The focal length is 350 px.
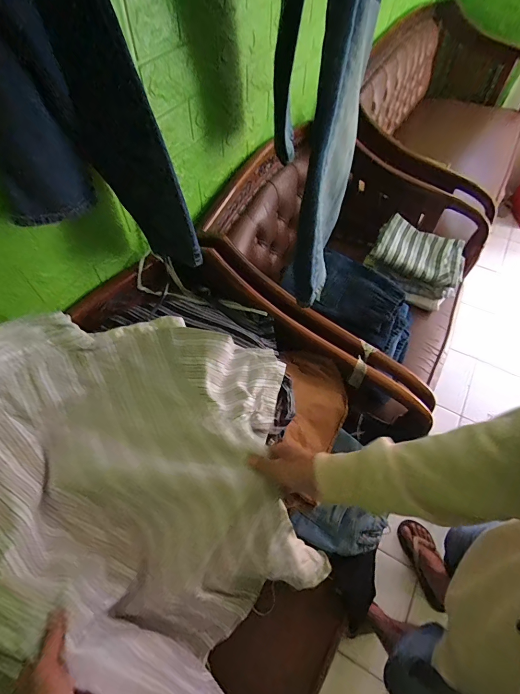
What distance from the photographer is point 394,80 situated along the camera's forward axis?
1.417m

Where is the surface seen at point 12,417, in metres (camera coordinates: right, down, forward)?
(-0.340, 0.097, 0.485)

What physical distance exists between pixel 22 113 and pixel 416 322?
3.171 feet

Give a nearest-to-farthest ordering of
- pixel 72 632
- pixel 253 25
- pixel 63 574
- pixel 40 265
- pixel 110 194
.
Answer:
pixel 72 632 → pixel 63 574 → pixel 40 265 → pixel 110 194 → pixel 253 25

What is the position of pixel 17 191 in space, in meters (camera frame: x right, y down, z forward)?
(-0.298, -0.191, 0.434)

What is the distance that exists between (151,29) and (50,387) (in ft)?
1.768

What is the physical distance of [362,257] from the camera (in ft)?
4.521

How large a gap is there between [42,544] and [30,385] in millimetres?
208

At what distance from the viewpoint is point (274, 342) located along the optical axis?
2.334 feet

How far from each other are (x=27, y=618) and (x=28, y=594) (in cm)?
2.3

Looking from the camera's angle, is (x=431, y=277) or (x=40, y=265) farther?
(x=431, y=277)

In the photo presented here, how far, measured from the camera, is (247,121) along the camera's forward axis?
0.803 meters

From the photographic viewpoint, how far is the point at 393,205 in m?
1.137

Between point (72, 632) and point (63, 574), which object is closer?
point (72, 632)

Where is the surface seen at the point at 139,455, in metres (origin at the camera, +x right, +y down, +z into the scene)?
(-0.169, 0.152, 0.496)

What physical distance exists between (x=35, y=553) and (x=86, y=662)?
0.128 m

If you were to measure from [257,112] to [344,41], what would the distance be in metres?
0.572

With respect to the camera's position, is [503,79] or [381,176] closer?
[381,176]

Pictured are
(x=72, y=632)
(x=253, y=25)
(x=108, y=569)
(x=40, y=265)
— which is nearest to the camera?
(x=72, y=632)

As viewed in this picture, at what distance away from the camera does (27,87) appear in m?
0.395

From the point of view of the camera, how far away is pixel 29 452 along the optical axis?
488mm

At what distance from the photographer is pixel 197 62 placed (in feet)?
1.981

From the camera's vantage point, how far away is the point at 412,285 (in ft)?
3.361
